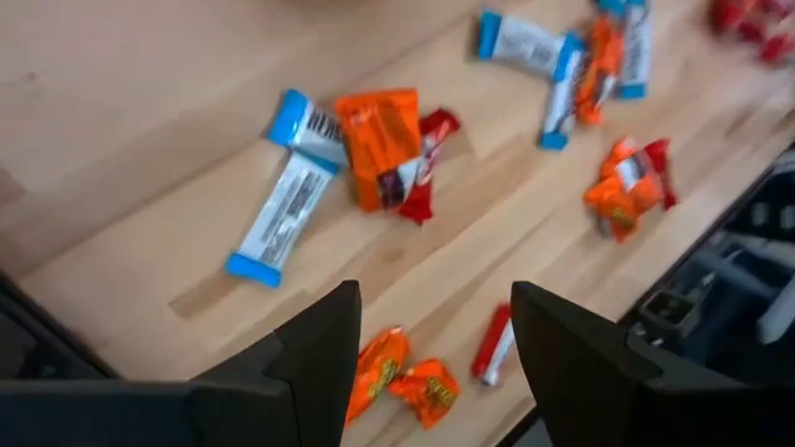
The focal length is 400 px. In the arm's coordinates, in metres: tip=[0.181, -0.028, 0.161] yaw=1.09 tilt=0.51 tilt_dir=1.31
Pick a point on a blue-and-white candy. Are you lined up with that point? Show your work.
Blue-and-white candy: pixel (285, 214)
Going straight down, the gripper lands at: (289, 201)
Offset right in the picture ≈ -0.003 m
Offset up in the picture ≈ -0.009 m
Picture right, in the arm's axes = (cos(yaw), sin(yaw)) = (cos(1.09), sin(1.09)) = (0.462, 0.887)
Picture up, in the arm's axes = (-sin(yaw), cos(yaw)) = (-0.887, 0.462)
Move = offset right × picture right + offset up × picture up = -0.003 × (0.462, 0.887) + (-0.009) × (-0.887, 0.462) = (0.007, -0.007) m
New position = tip + move = (0.181, -0.028) + (0.007, -0.007) = (0.188, -0.035) m
Length of the move = √(0.007² + (-0.007)²) = 0.010 m
Lined up (within 0.02 m)? 0.010 < 0.02, so yes
